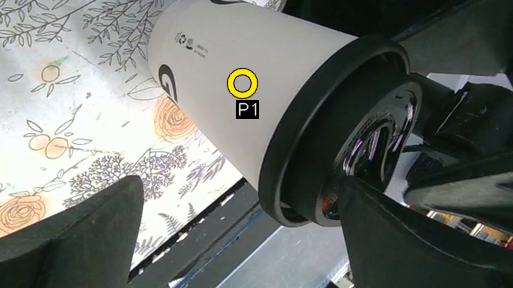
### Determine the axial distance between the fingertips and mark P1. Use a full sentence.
The along-axis distance from the fingertips to mark P1 works out to 3.1 centimeters.

